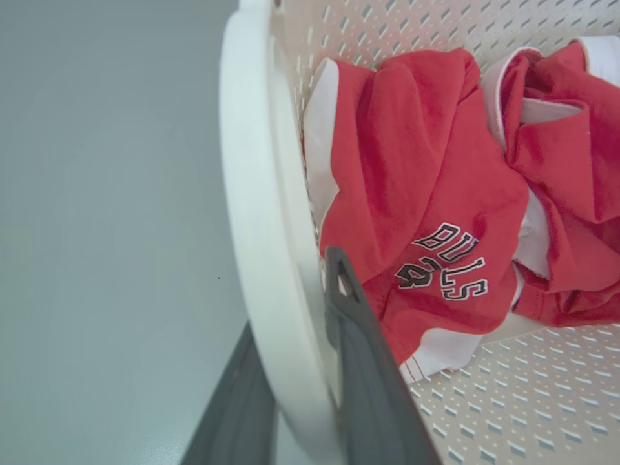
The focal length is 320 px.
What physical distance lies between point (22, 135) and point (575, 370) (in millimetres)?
429

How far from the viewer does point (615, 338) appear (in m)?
0.178

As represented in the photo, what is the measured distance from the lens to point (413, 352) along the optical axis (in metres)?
0.152

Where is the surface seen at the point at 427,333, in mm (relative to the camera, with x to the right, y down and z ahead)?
(57, 49, 151)

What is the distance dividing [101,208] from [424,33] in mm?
271

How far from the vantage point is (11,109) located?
0.848 feet

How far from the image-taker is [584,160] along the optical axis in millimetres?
143

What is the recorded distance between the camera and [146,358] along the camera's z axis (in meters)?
0.268

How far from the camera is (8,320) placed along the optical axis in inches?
9.92

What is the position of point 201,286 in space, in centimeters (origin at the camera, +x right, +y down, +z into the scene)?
(-9.7, 4.8, 27.8)

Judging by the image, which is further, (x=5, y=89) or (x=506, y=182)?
(x=5, y=89)

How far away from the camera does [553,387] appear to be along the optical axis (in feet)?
0.517

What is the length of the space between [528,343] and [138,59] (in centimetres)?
37.0

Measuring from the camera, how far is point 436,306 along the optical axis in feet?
0.512

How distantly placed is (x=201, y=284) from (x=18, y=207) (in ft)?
0.541

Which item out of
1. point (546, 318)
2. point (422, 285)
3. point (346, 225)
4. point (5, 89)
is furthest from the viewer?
point (5, 89)

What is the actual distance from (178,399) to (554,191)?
0.960 feet

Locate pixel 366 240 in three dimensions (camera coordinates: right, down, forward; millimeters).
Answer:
(23, 3, 129)

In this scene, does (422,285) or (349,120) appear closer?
(349,120)

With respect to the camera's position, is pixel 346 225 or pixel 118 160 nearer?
pixel 346 225

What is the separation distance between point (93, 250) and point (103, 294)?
0.038 metres

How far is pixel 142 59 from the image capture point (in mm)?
277

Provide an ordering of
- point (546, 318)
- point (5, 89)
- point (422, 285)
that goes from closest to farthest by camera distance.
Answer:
point (422, 285) → point (546, 318) → point (5, 89)
